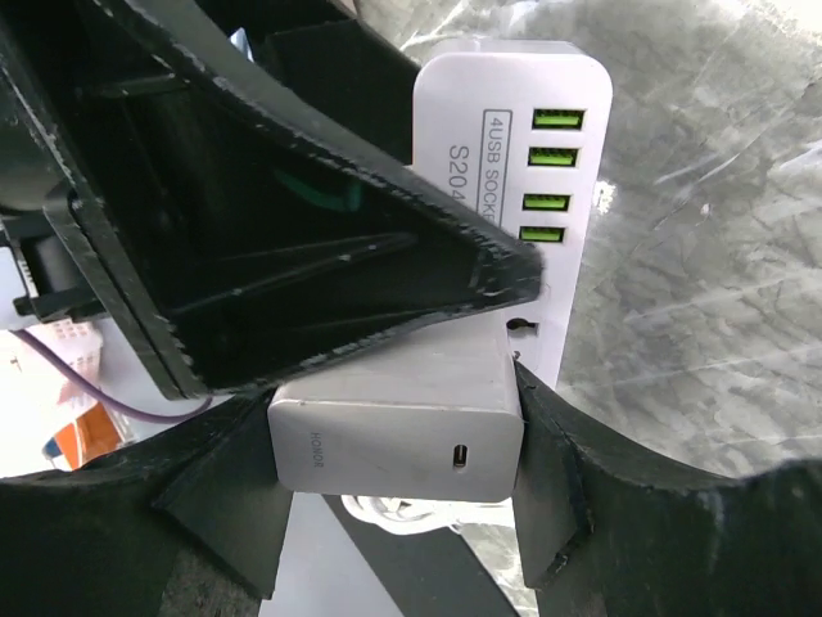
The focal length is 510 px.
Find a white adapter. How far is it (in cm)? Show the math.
Location: (412, 420)
Edges: (274, 443), (518, 402)
Span in pixels = √((518 - 274)² + (443 - 402)²) = 247 px
Actual span ≈ 5.5 cm
Depth = focal length × actual span / span in pixels = 510 × 5.5 / 247 = 11.4 cm
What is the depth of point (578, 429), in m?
0.090
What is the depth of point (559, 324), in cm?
15.7
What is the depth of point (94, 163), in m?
0.077
